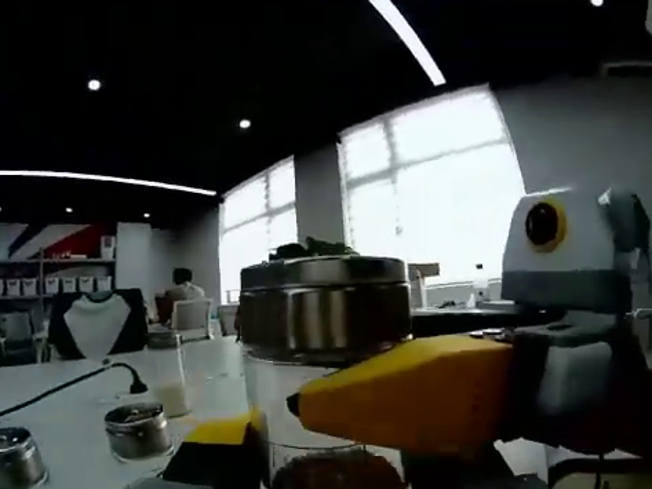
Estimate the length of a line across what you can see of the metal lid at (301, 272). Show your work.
True size ≈ 4.7 cm
Endpoints: (242, 276), (405, 267)
Size in the image = √((405 − 242)² + (276 − 267)²) = 163 px
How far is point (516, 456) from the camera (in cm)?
18.0
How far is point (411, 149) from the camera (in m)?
2.437
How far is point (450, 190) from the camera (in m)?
2.256
